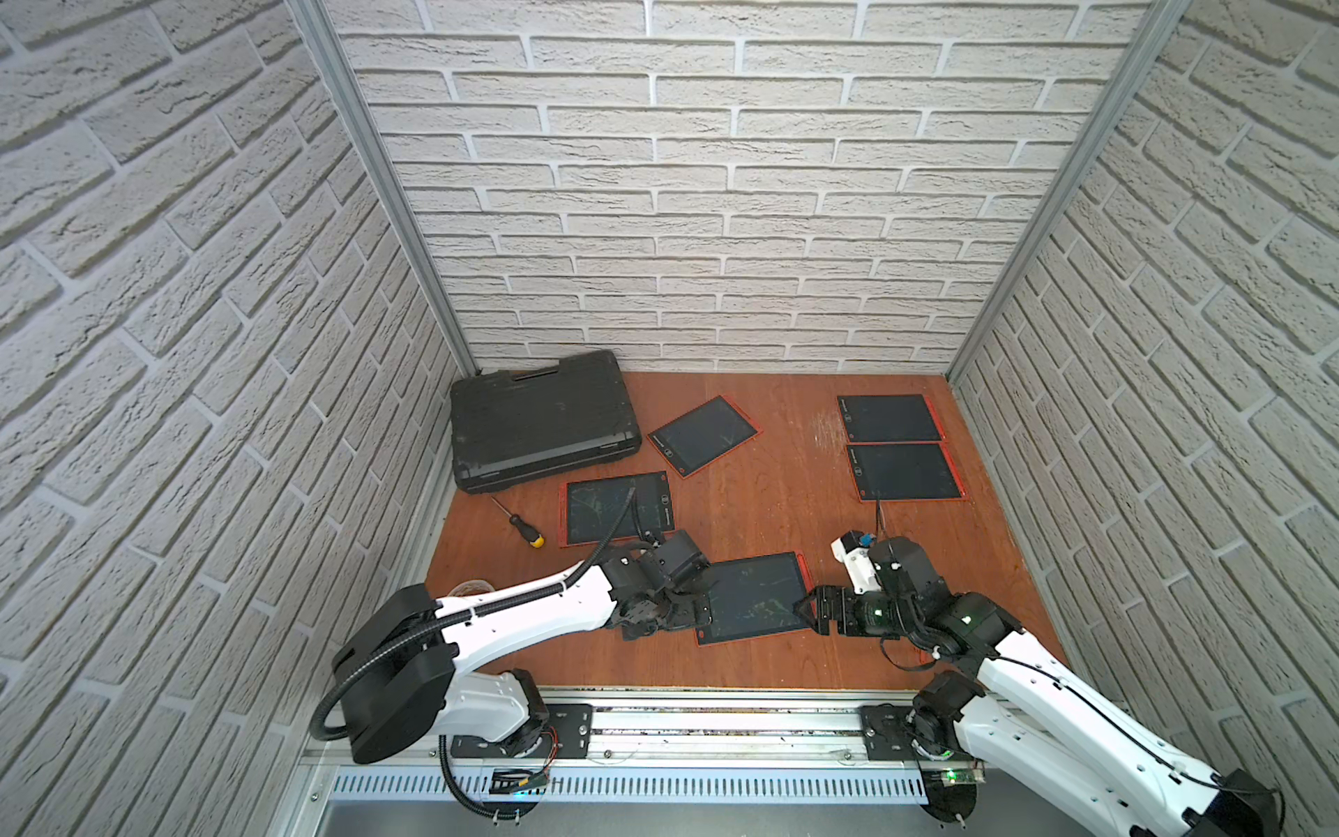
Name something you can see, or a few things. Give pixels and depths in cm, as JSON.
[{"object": "black plastic tool case", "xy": [569, 416], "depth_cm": 105.7}]
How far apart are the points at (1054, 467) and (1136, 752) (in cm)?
59.1
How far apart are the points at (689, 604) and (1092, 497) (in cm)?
69.4
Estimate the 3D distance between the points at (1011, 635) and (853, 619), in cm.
20.0
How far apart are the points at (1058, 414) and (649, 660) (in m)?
0.844
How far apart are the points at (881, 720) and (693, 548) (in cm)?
42.4
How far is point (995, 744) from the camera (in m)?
0.594
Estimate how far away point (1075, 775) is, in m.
0.532
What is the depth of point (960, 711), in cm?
64.3
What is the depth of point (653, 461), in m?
1.070
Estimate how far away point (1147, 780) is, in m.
0.435
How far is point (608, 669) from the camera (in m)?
0.816
